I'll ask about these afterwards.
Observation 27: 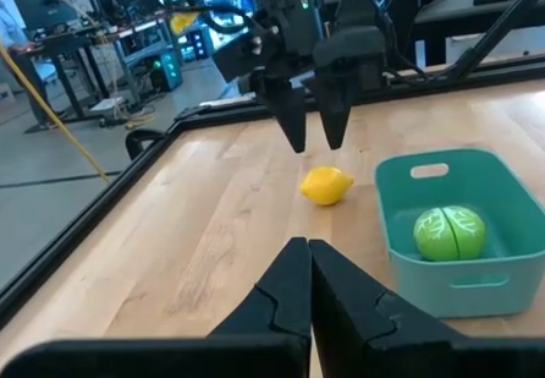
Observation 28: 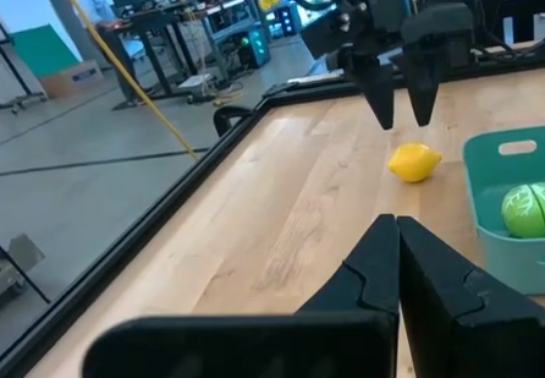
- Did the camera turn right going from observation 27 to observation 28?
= no
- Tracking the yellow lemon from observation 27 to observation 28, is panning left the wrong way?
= yes
